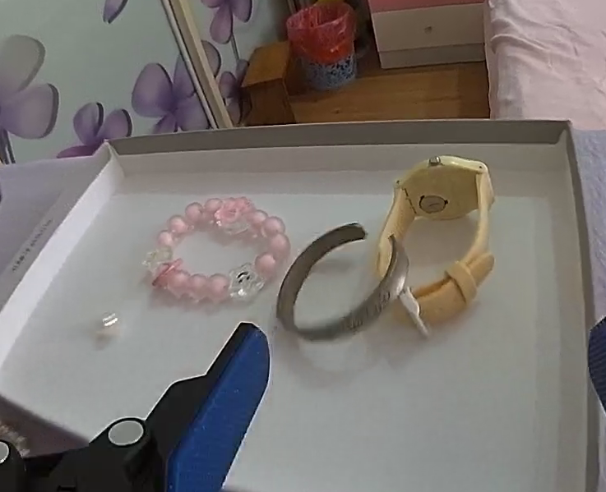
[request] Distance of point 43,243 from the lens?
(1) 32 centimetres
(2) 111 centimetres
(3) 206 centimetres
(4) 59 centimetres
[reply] 1
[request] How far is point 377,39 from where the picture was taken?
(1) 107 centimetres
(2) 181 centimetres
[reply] 2
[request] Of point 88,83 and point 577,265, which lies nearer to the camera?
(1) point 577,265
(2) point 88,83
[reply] 1
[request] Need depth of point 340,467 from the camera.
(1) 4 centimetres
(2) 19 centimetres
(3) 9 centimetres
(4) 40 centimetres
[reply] 2
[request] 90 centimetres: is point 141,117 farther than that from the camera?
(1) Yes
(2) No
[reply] 1
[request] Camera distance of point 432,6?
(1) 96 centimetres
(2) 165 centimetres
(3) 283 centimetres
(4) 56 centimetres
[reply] 2
